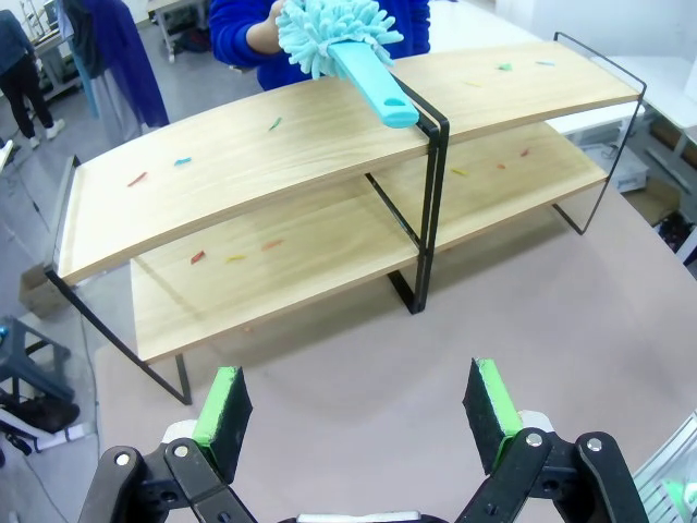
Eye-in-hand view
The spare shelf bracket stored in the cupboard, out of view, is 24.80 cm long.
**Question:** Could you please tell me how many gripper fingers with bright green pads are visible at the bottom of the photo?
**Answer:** Two fingers

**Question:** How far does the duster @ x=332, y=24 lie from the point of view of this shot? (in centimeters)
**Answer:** roughly 29.9 cm

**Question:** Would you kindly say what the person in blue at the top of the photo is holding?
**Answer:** It is a fluffy light blue duster with a smooth handle.

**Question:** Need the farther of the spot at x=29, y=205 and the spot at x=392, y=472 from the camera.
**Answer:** the spot at x=29, y=205

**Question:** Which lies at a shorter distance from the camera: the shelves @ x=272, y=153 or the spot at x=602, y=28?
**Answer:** the shelves @ x=272, y=153

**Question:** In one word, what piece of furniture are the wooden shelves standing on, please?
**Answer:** Table

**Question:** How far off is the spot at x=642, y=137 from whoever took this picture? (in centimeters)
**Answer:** roughly 221.1 cm

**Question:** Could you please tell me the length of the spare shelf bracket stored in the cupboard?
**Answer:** The spare shelf bracket is 24.80 cm long.

